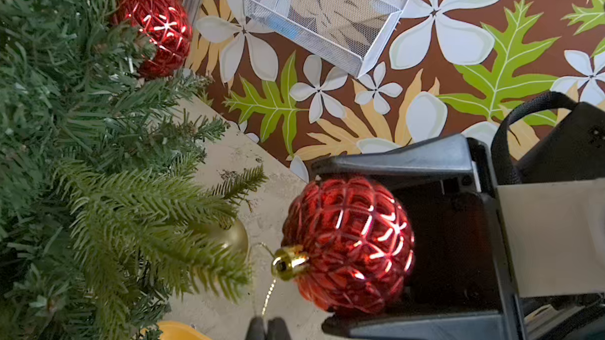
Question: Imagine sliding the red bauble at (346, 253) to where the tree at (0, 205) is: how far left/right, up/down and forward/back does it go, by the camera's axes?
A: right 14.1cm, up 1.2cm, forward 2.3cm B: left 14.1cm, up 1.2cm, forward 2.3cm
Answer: B

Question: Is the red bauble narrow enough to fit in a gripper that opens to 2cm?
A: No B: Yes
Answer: A

